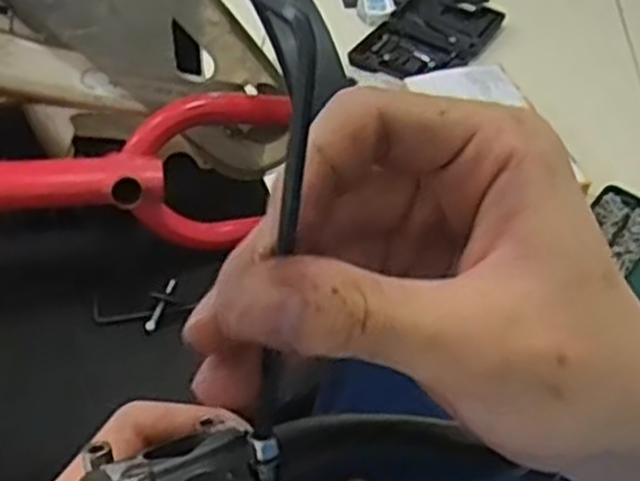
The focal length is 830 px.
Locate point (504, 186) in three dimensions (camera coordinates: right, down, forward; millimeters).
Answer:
(44, -13, 195)

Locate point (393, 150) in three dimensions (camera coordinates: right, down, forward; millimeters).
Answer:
(18, -21, 197)

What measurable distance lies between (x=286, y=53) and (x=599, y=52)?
1281mm

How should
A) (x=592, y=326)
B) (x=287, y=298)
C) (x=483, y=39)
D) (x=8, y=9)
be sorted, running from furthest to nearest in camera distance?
(x=483, y=39) > (x=8, y=9) > (x=592, y=326) > (x=287, y=298)

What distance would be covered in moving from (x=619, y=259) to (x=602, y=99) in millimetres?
430

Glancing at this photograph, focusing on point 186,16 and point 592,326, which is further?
point 186,16

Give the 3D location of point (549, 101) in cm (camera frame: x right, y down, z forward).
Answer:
(47.3, -28.6, 168.7)

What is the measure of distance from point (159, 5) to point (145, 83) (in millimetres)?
81

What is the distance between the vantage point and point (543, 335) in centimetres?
18.5

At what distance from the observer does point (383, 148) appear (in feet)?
0.640

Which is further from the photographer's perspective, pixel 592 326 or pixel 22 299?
pixel 22 299

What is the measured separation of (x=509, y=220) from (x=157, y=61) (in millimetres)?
576

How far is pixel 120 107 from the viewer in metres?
0.700

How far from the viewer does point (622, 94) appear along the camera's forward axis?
5.423 feet

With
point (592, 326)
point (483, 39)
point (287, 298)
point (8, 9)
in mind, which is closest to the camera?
point (287, 298)

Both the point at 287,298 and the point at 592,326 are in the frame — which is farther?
the point at 592,326

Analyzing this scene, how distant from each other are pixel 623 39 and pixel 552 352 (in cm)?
174.3

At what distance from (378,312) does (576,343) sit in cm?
4.9

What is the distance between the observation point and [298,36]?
627 mm

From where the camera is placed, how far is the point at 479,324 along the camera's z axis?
0.180m

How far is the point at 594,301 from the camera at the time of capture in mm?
192

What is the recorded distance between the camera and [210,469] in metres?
0.208

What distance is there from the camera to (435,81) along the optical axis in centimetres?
152.1
